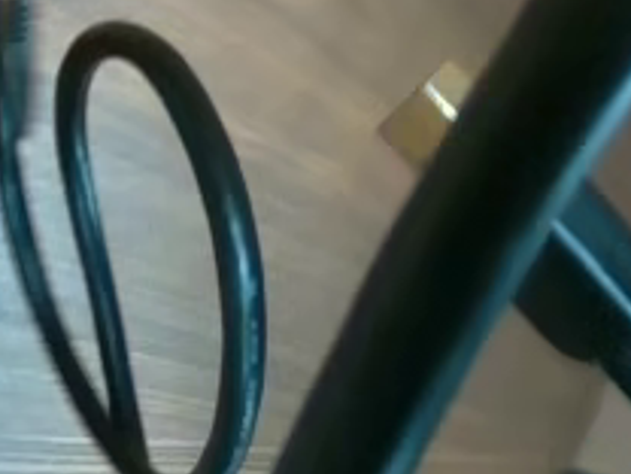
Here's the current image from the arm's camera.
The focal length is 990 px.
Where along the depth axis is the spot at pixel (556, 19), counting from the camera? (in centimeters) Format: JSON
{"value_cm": 5.8}

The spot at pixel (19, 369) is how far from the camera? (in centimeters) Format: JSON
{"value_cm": 31.5}

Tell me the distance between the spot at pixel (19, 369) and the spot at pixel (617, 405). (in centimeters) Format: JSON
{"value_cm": 68.3}

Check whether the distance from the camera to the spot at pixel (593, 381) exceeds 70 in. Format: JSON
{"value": false}

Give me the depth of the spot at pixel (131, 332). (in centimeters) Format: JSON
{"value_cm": 35.5}

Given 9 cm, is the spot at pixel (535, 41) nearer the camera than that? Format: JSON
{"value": true}

